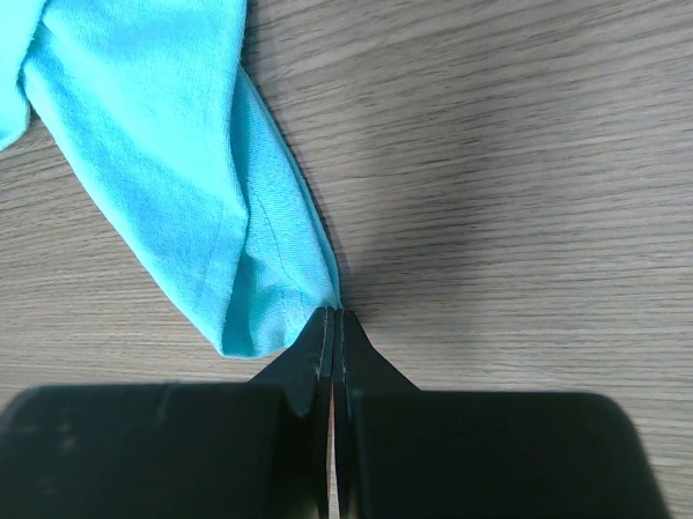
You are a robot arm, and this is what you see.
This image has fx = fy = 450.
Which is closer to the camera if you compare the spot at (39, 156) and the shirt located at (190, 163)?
The shirt located at (190, 163) is in front.

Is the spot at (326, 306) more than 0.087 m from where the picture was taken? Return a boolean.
True

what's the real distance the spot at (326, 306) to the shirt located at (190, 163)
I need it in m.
Somewhere around 0.061 m.

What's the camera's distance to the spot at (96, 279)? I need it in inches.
That's 7.3 in.

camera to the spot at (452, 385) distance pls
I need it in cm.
Its depth is about 14.9 cm.

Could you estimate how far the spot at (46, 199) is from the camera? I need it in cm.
Approximately 17.5 cm.

